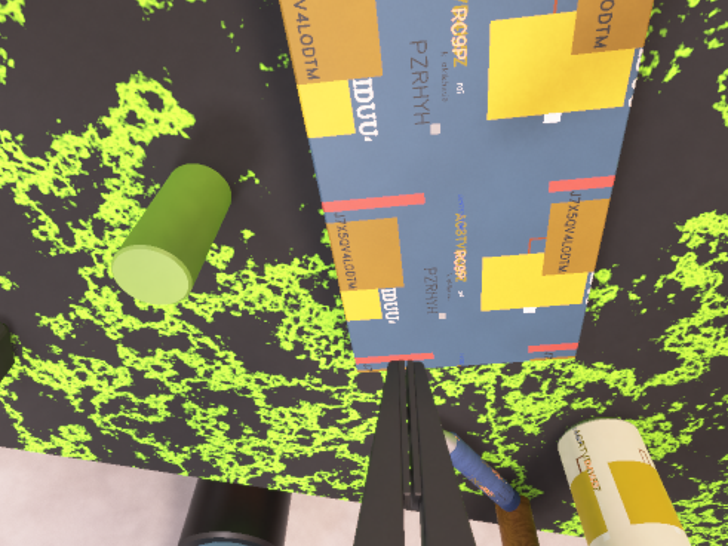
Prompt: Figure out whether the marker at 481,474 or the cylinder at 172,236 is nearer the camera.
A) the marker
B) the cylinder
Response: B) the cylinder

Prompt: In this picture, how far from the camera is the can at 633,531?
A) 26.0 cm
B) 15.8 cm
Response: A) 26.0 cm

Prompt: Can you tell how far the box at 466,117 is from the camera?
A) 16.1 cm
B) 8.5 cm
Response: A) 16.1 cm

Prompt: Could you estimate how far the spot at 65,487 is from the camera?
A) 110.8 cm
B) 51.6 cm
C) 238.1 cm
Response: B) 51.6 cm

